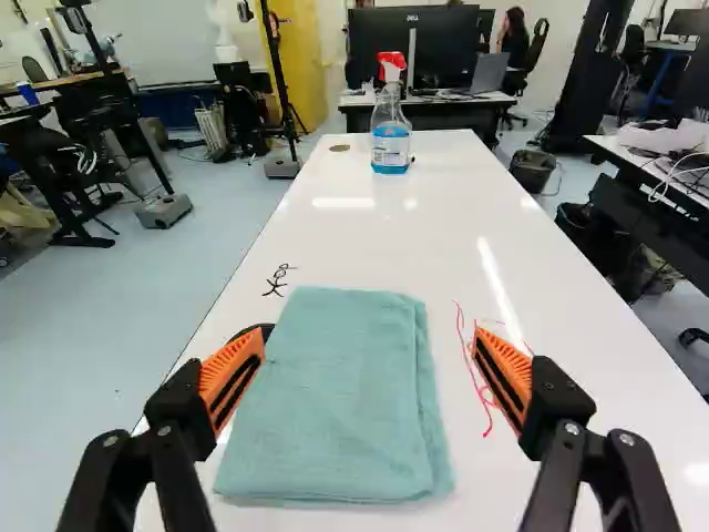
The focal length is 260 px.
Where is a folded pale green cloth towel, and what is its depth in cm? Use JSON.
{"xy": [342, 398], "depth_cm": 26.8}
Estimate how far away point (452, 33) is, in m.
1.672
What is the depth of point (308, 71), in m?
3.701
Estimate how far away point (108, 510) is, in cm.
8.1
